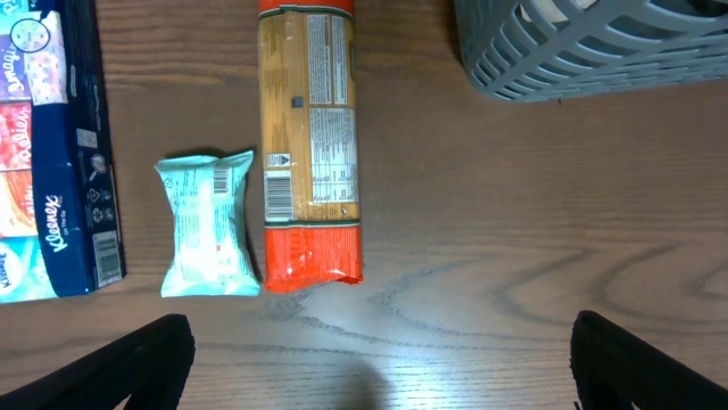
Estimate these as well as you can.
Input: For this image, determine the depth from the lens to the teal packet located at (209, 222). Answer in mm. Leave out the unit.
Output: 312
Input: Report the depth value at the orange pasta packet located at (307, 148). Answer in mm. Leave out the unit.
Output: 311
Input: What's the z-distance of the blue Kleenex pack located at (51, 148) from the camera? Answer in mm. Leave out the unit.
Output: 287
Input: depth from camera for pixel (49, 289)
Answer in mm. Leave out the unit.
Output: 294
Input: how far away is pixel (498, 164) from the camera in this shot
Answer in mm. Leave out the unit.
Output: 349
